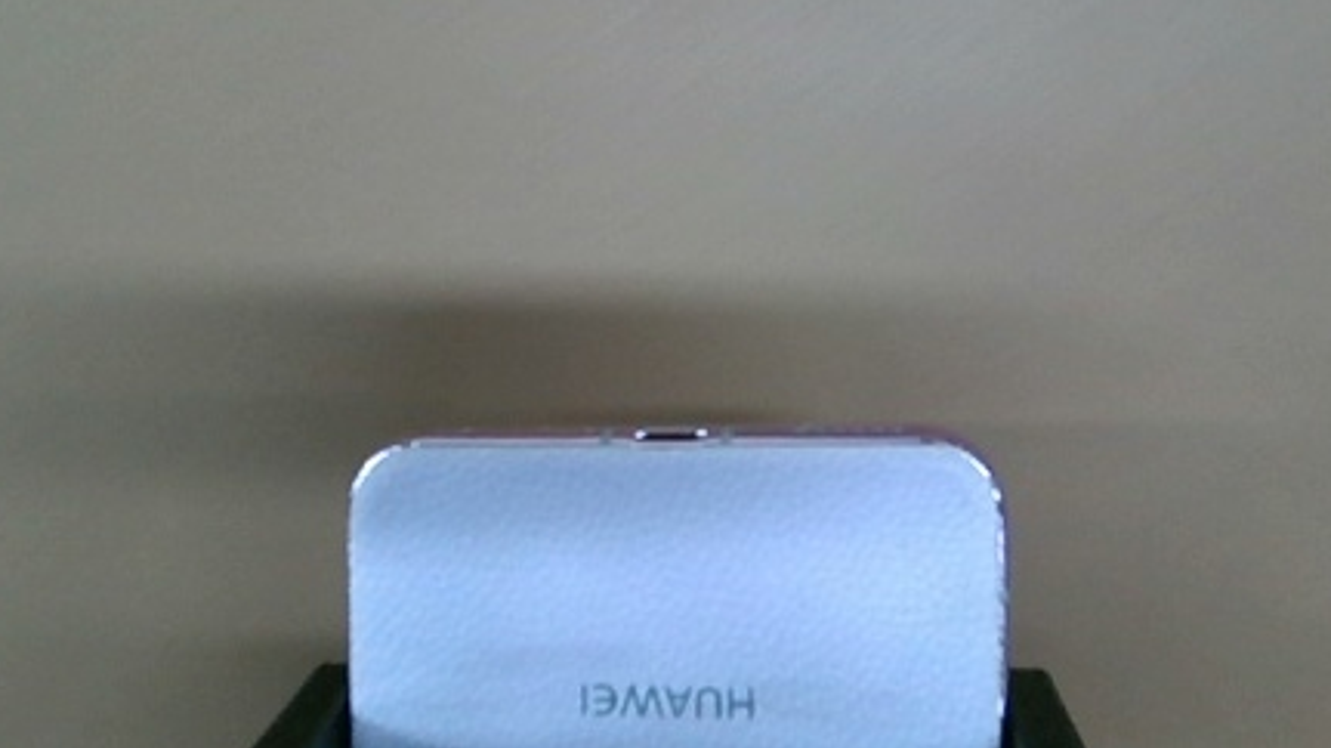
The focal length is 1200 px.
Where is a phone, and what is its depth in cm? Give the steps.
Position in the image: (680, 675)
Edge pixels: (353, 706), (1002, 706)
Span in pixels = 1002 - 353 = 649 px
True span: about 7.1 cm
Depth = focal length * true span / span in pixels = 1200 * 7.1 / 649 = 13.1 cm
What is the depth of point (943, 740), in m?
0.13
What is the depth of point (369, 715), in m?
0.13
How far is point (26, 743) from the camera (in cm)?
19.7
